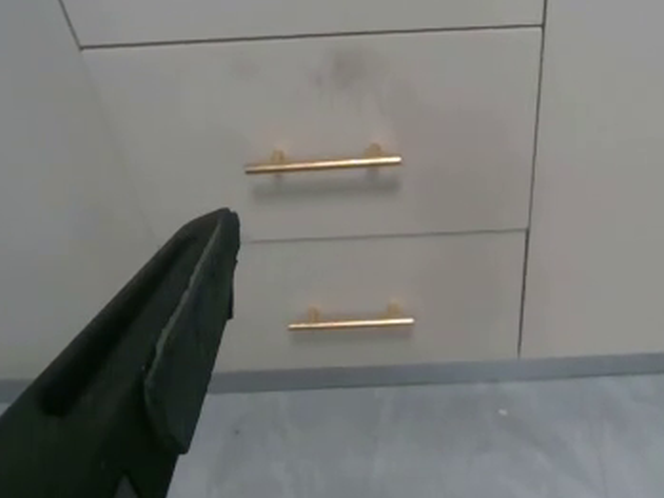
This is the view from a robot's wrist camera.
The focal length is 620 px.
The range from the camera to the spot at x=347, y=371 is ninety centimetres.
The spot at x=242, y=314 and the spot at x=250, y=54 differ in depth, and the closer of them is the spot at x=250, y=54.
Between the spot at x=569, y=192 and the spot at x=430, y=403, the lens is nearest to the spot at x=569, y=192.
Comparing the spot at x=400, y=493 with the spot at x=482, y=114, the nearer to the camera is the spot at x=482, y=114.
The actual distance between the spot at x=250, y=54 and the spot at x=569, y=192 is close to thirty-six centimetres.
